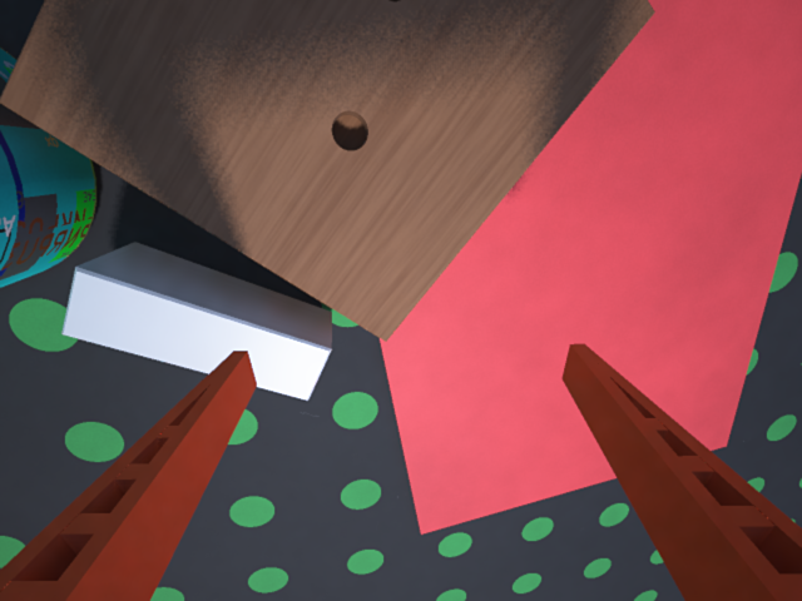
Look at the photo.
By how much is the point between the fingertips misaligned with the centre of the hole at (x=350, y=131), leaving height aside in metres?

0.058

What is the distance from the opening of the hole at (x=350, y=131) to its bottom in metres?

0.009

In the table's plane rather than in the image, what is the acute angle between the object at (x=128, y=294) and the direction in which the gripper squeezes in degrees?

27

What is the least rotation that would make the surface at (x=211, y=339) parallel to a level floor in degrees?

0

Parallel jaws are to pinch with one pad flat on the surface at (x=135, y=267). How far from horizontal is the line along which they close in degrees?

0

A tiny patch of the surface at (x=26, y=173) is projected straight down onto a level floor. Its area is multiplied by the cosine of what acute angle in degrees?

90

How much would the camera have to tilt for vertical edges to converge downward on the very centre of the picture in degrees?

24

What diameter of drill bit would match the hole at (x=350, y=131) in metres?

0.009

